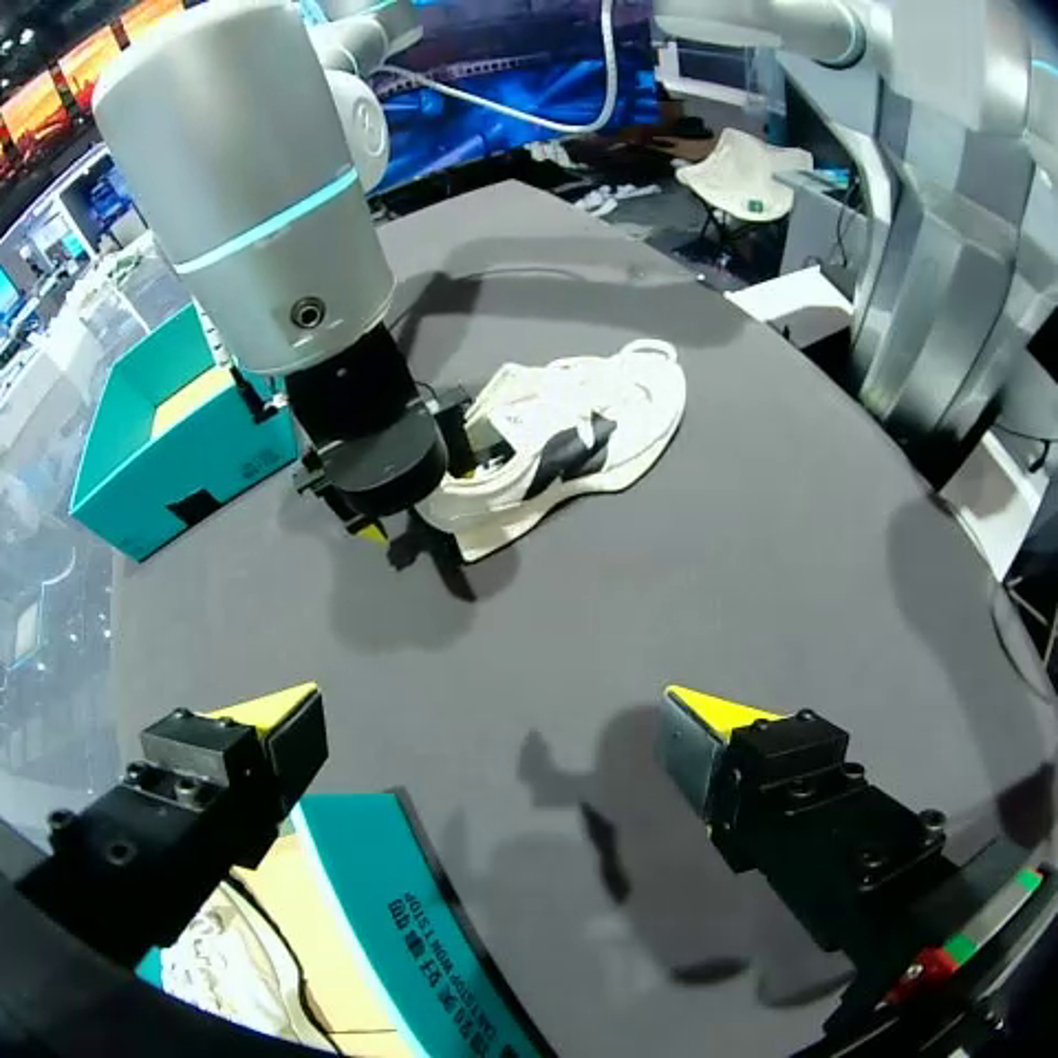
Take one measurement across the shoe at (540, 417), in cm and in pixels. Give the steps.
Real size ≈ 12.6 cm
Edge pixels: (515, 364), (577, 494)
Apparent size = √((577 − 515)² + (494 − 364)²) = 144 px
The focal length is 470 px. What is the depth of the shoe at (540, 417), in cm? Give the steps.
Depth = focal length × real size / apparent size = 470 × 12.6 / 144 = 41.1 cm
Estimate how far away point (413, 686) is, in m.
0.369
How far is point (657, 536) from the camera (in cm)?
39.9
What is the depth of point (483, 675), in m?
0.365
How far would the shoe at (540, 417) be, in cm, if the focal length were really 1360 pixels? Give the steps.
Depth = focal length × real size / apparent size = 1360 × 12.6 / 144 = 119.0 cm
